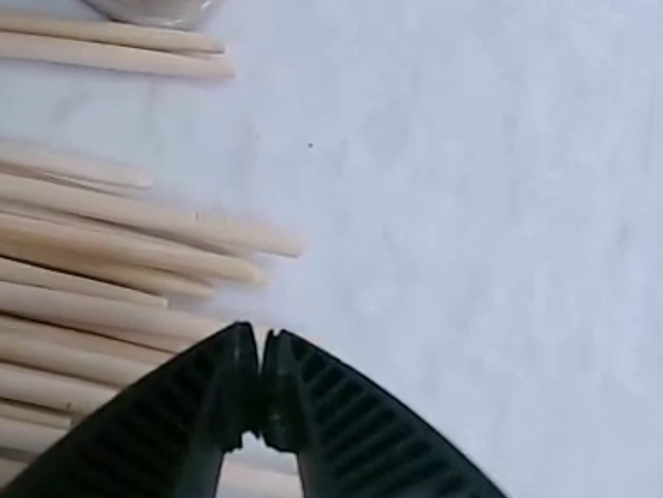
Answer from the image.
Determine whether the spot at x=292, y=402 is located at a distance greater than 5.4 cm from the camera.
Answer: Yes.
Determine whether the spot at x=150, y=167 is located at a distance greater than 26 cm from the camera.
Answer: No.
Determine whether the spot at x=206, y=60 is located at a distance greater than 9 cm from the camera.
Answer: Yes.
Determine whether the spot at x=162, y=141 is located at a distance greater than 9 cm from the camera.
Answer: Yes.
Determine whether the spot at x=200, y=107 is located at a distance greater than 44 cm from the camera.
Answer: No.
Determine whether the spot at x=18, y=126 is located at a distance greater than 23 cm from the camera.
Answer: No.
